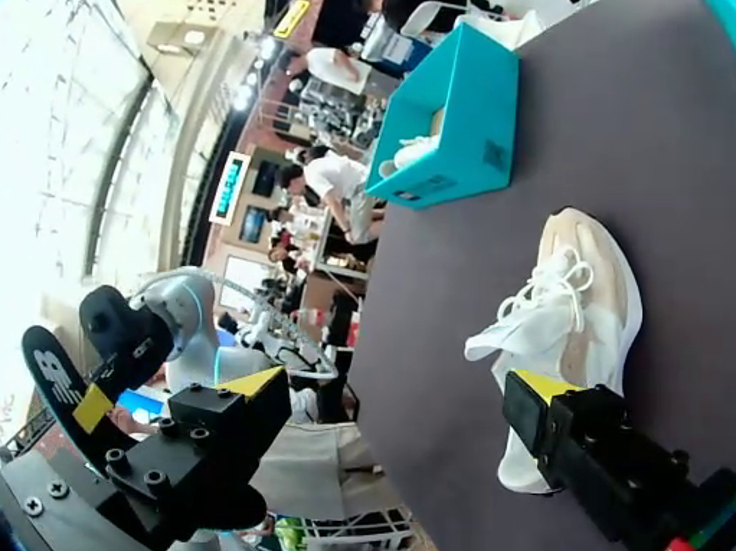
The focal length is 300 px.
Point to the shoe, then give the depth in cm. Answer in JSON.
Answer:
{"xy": [571, 318], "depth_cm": 19.5}

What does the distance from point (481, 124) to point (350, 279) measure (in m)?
2.485

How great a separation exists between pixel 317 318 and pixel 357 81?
224.9cm

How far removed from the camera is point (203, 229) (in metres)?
6.372

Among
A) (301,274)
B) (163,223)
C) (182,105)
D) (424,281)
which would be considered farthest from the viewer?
(163,223)

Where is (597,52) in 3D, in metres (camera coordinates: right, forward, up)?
(0.323, 0.252, 0.325)

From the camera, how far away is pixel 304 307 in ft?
8.984

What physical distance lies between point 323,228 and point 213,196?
5.073 m

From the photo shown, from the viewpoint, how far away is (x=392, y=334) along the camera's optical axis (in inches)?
29.22

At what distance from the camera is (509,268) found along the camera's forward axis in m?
0.406

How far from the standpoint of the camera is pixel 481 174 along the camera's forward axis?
430mm

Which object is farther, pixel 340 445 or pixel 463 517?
pixel 340 445

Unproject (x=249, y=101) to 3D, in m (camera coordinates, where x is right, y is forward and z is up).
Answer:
(-2.739, 5.606, 3.817)

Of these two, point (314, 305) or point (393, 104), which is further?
point (314, 305)

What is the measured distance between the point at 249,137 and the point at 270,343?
4971mm

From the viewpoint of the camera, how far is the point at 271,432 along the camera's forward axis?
0.097 m

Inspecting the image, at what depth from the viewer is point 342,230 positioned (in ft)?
8.992

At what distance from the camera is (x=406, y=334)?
0.672 metres
